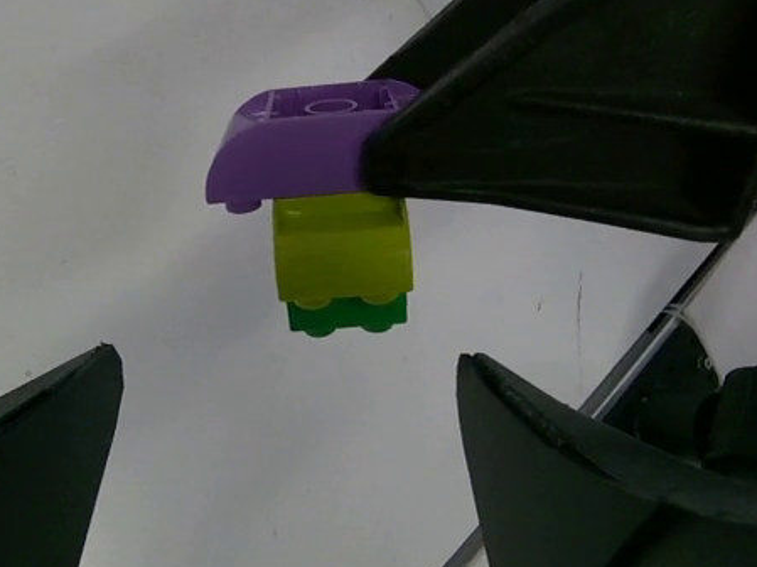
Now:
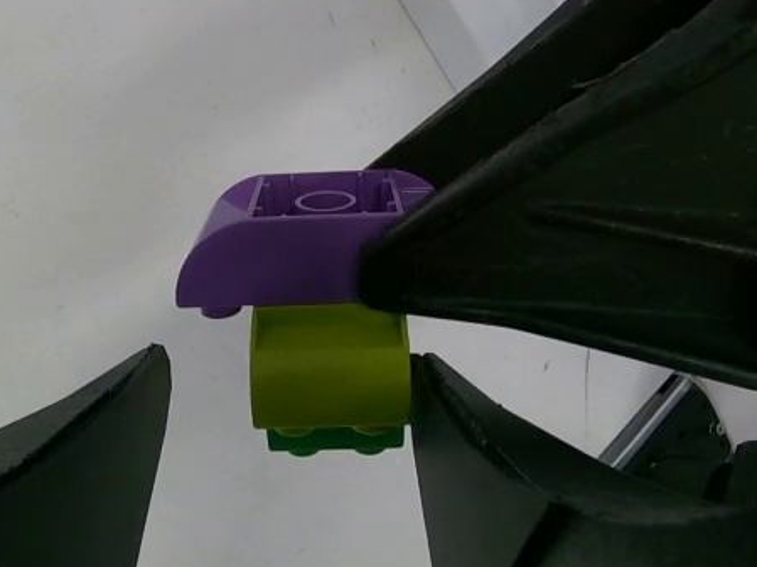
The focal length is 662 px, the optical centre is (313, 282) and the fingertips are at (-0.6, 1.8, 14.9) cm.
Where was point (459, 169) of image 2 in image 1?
[446, 68]
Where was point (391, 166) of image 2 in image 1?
[387, 76]
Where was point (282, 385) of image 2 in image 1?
[301, 265]
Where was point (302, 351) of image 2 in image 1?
[316, 234]
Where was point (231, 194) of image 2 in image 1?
[246, 109]
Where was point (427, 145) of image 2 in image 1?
[418, 54]
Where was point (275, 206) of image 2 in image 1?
[287, 113]
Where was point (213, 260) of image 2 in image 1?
[237, 159]
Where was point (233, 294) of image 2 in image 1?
[255, 188]
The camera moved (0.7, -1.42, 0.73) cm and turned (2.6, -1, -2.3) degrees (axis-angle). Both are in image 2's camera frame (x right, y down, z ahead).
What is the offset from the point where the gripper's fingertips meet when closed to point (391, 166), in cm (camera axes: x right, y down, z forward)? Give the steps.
In image 1: (387, 76)
Lens distortion: small
With the camera's turn undone = (387, 76) rotated by (-2.6, 1, 2.3) degrees = (405, 111)
Shift in y = 111 − 166 = -55 px
Pixels from centre = 111 − 282 = -171 px
Depth = (focal length × move down − pixels from centre × move ahead) ÷ shift = (662 × (-1.42) − (-171) × 0.73) ÷ (-55) = (-940.04 − (-124.83)) ÷ (-55) = -815.21 ÷ (-55) = 14.8 cm
Right of the camera = (x − centre x) × depth ÷ focal length = (391 − 313) × 14.8 ÷ 662 = 1.7 cm
Down from the camera = (y − centre y) × depth ÷ focal length = (166 − 282) × 14.8 ÷ 662 = -2.6 cm
From the fingertips = (right, down, depth) − fingertips = (1.7, -2.6, 14.8) − (-0.6, 1.8, 14.9) = (2.3, -4.4, -0.1) cm
Between the fingers? no
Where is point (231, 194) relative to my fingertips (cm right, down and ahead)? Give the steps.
In image 1: (246, 109)
Lens distortion: small
With the camera's turn undone = (246, 109) rotated by (-2.6, 1, 2.3) degrees = (265, 139)
Shift in y = 139 − 194 = -55 px
Pixels from centre = 139 − 282 = -143 px
Depth = (focal length × move down − pixels from centre × move ahead) ÷ shift = (662 × (-1.42) − (-143) × 0.73) ÷ (-55) = (-940.04 − (-104.39)) ÷ (-55) = -835.65 ÷ (-55) = 15.2 cm
Right of the camera = (x − centre x) × depth ÷ focal length = (231 − 313) × 15.2 ÷ 662 = -1.9 cm
Down from the camera = (y − centre y) × depth ÷ focal length = (194 − 282) × 15.2 ÷ 662 = -2.0 cm
From the fingertips = (right, down, depth) − fingertips = (-1.9, -2.0, 15.2) − (-0.6, 1.8, 14.9) = (-1.3, -3.8, 0.3) cm
Between the fingers? no
